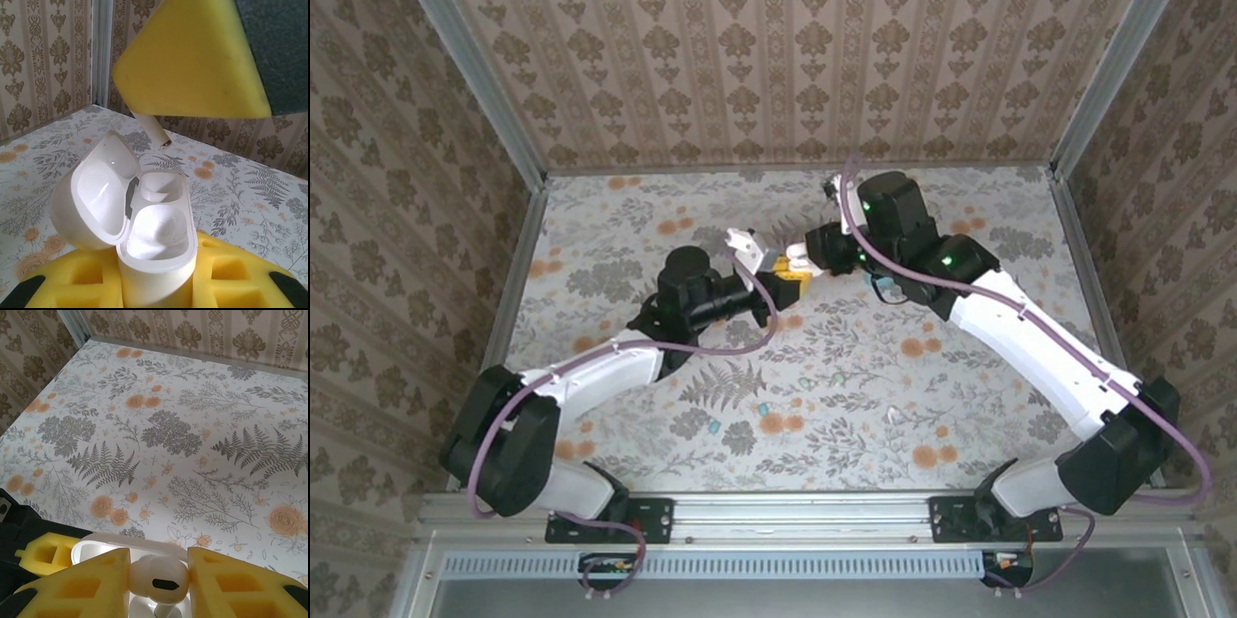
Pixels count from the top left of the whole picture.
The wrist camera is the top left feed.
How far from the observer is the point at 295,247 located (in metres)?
0.412

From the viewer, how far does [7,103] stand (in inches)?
21.62

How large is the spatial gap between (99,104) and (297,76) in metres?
0.809

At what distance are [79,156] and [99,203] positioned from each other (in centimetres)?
48.9

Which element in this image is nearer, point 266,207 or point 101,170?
point 101,170

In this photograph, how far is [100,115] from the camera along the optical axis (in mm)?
713

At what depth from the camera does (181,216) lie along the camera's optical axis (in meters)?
0.075

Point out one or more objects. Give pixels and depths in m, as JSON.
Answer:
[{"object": "open charging case", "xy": [152, 224], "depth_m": 0.073}]

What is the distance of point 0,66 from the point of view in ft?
1.657

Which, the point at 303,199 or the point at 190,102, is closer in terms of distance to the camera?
the point at 190,102

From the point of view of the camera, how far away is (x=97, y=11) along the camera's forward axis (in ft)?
2.234

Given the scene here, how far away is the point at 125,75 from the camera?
0.216 feet

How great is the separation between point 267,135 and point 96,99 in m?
0.527

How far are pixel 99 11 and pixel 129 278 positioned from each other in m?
0.765

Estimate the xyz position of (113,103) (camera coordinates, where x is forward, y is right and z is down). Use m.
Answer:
(0.828, -0.135, -0.167)

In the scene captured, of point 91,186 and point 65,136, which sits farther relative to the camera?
point 65,136

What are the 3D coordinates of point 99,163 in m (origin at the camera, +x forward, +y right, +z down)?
(0.077, -0.017, 0.003)

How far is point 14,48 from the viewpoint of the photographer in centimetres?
51.7
